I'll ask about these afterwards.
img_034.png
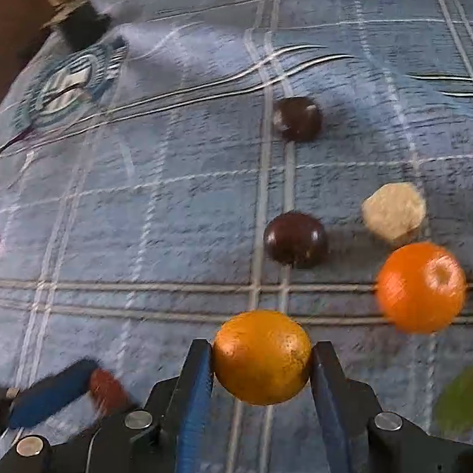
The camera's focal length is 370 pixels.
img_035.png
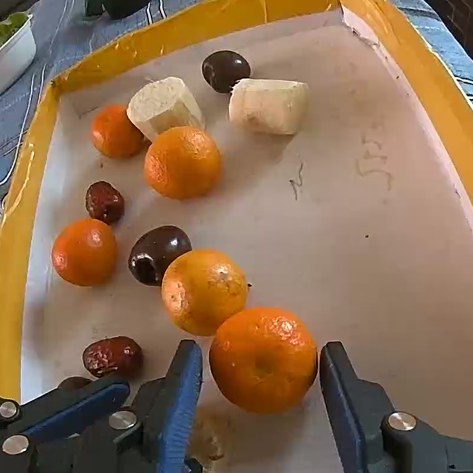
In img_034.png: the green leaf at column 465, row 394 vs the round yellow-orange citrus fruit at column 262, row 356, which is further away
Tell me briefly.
Farther: the green leaf

